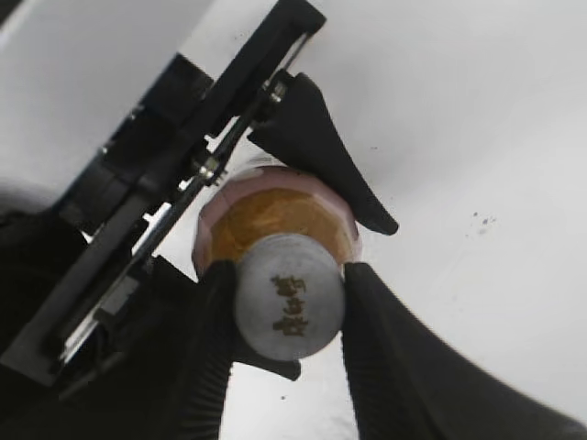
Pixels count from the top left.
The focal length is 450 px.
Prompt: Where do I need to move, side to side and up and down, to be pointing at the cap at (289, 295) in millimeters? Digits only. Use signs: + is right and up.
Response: (-1, +9)

